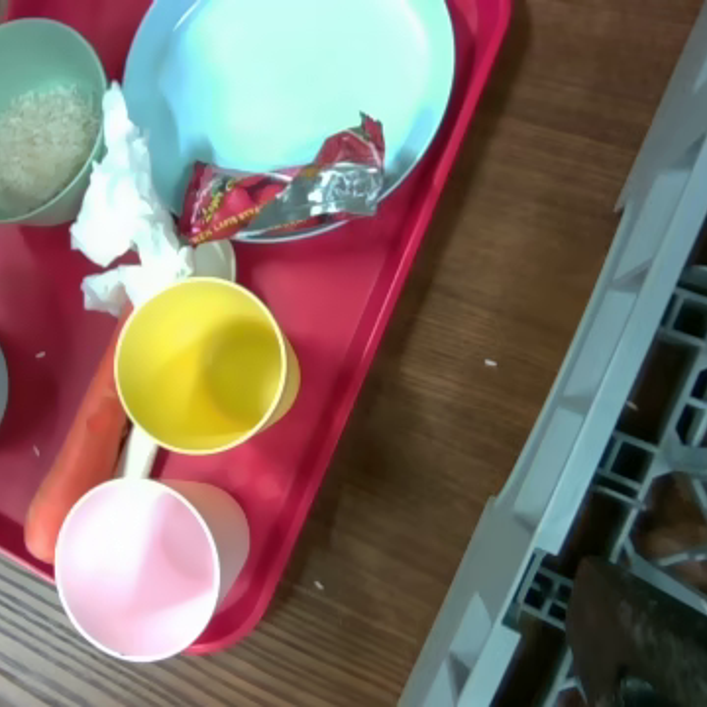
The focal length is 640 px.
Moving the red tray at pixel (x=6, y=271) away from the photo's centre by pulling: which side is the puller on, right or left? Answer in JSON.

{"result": "left"}

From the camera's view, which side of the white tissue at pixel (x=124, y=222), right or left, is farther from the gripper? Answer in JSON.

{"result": "left"}

